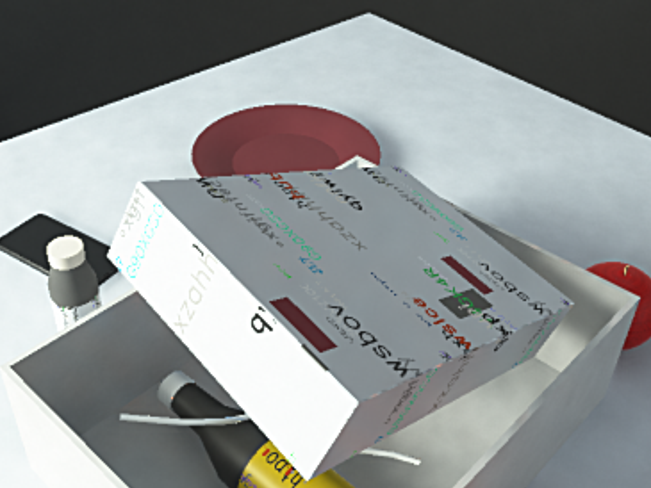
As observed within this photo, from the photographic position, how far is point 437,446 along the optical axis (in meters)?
0.683

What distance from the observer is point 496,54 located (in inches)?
107.45

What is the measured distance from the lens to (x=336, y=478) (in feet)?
1.935

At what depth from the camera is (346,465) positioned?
0.664 metres

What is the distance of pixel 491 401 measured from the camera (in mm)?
722

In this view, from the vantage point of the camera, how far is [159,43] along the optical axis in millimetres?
2733

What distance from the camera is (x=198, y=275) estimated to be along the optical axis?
45.9cm
